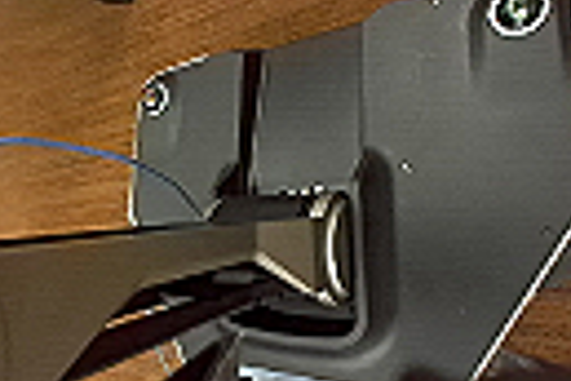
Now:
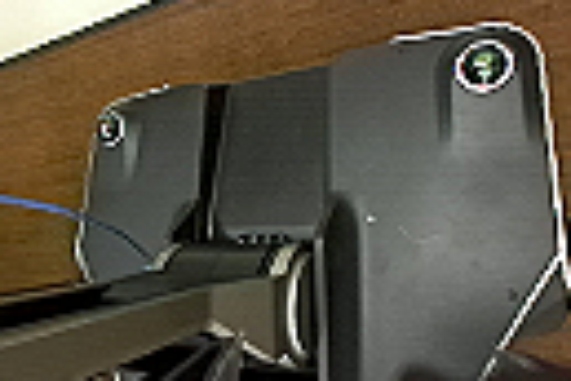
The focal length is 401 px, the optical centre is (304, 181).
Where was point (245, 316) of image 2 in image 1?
[288, 250]
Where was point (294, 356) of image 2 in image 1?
[334, 293]
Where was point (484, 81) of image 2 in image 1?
[519, 24]
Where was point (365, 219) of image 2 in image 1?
[399, 166]
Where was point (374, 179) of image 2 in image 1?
[407, 128]
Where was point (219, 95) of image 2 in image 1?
[255, 60]
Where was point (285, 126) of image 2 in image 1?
[319, 86]
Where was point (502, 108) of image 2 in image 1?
[537, 50]
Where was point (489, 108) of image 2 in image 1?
[524, 51]
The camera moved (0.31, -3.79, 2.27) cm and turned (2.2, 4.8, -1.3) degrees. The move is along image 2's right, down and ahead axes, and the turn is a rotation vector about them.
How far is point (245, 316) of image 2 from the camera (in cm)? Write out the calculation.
Match in image 1: (288, 250)
Lens distortion: small
Without the rotation = (288, 250) rotated by (-2.2, -4.8, 1.3) degrees = (252, 266)
Disparity in y = 266 - 316 = -50 px
Pixels from centre = 266 - 181 = 85 px
Depth = (focal length × move down - pixels from centre × move ahead) / disparity = (401 × (-3.79) - 85 × 2.27) / (-50) = (-1519.79 - 192.95) / (-50) = -1712.74 / (-50) = 34.3 cm
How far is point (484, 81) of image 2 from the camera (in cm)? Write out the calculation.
Match in image 1: (519, 24)
Lens distortion: small
Without the rotation = (519, 24) rotated by (-2.2, -4.8, 1.3) degrees = (478, 52)
Disparity in y = 52 - 81 = -29 px
Pixels from centre = 52 - 181 = -129 px
Depth = (focal length × move down - pixels from centre × move ahead) / disparity = (401 × (-3.79) - (-129) × 2.27) / (-29) = (-1519.79 - (-292.83)) / (-29) = -1226.96 / (-29) = 42.3 cm
